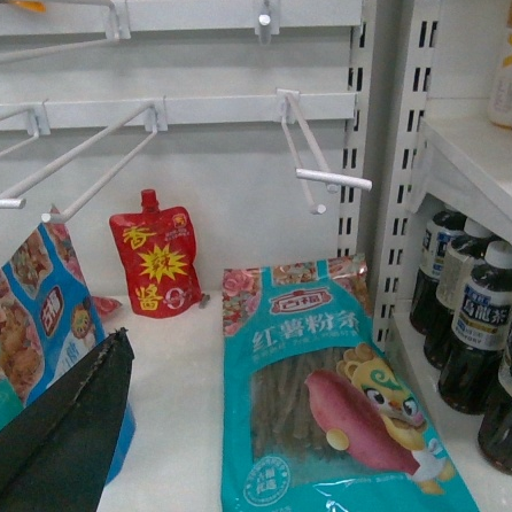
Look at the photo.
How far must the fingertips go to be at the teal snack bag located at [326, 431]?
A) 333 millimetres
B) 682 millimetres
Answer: A)
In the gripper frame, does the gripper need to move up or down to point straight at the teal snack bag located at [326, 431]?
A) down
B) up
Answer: A)
